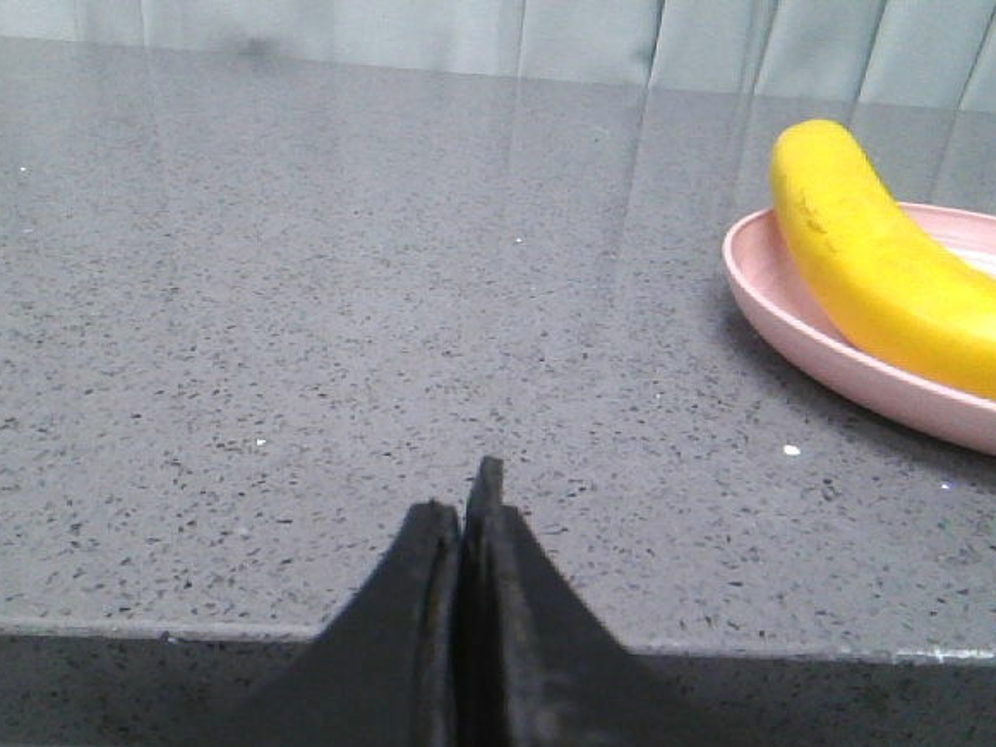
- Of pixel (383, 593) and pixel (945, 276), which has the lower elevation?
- pixel (945, 276)
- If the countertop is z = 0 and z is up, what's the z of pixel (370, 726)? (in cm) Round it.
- 9 cm
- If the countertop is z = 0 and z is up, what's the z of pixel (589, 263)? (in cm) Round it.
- 0 cm
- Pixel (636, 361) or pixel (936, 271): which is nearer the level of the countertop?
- pixel (636, 361)
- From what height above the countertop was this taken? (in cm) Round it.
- 14 cm
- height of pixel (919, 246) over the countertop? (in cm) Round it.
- 5 cm
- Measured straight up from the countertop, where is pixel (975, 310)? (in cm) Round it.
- 4 cm
